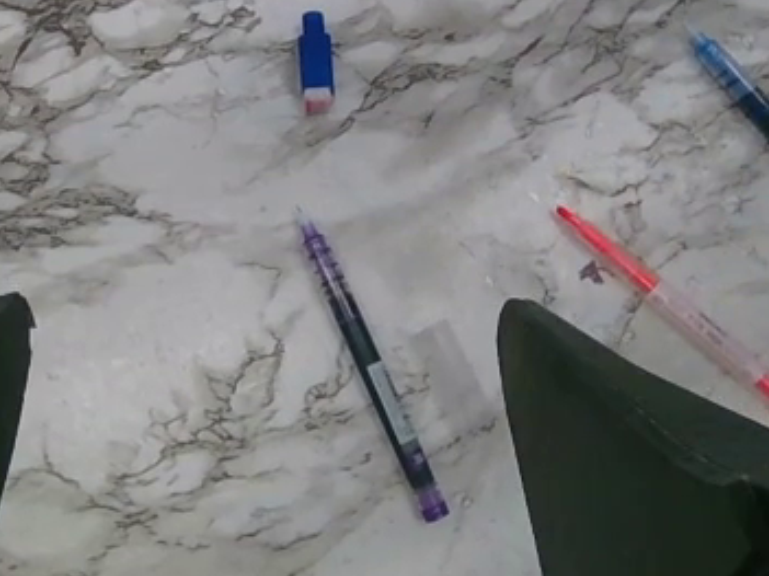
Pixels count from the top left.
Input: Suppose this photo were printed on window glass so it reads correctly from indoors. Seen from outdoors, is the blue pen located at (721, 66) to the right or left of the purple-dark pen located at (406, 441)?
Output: Left
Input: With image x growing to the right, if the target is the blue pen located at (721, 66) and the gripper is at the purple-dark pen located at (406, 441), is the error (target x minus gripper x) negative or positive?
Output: Positive
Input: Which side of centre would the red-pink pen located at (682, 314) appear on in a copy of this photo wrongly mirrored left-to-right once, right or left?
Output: Left
